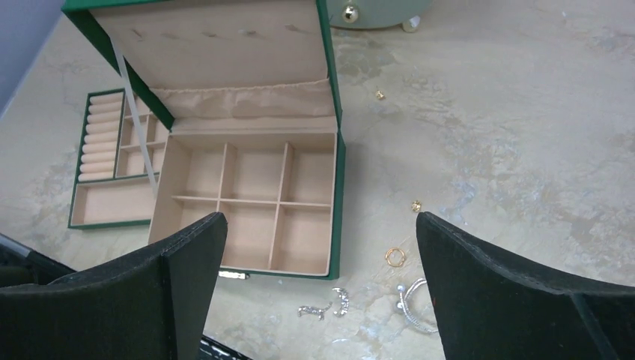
Query: Holding the box at [230, 59] in place, would the gripper need a rightward shift to come in line with it? Answer yes or no.
Result: No
Query: which direction should the gripper slide sideways so it gets farther from the charm at [311, 310]?
Result: right
Query: For the box at [230, 59] to reach the charm at [311, 310], which vertical direction in the image does it need to move?
Result: down
